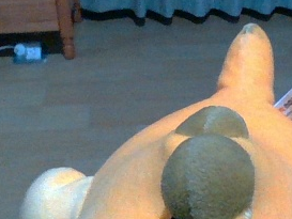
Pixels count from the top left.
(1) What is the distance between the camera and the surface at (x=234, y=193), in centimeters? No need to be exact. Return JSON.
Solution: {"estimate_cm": 8}
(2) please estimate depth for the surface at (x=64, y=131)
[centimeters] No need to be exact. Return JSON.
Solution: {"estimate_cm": 108}
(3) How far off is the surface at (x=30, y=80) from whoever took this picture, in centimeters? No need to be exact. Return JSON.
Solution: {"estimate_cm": 131}
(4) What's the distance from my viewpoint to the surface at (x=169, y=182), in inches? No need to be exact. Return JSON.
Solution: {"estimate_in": 3}
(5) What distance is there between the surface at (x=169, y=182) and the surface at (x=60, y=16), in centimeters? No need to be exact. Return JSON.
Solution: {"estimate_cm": 130}
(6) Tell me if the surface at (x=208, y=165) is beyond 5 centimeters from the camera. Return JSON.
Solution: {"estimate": true}
